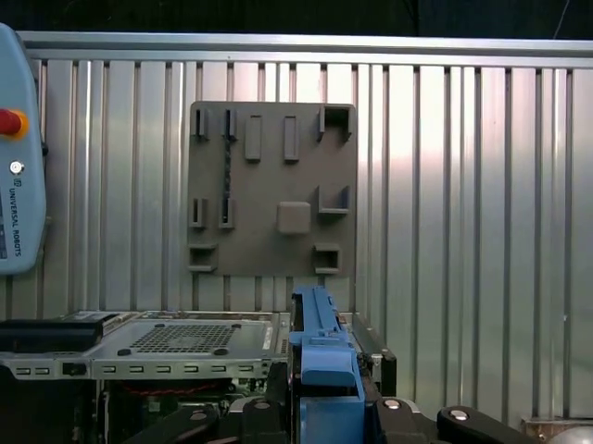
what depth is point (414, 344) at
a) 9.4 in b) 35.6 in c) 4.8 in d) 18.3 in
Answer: d
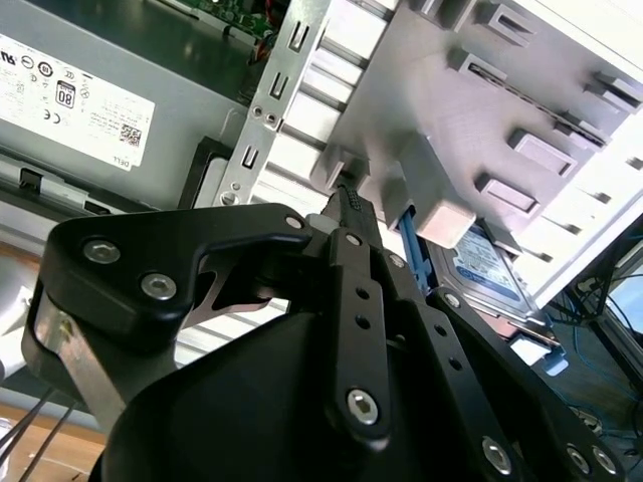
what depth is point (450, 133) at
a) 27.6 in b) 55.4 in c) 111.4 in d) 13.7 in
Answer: d
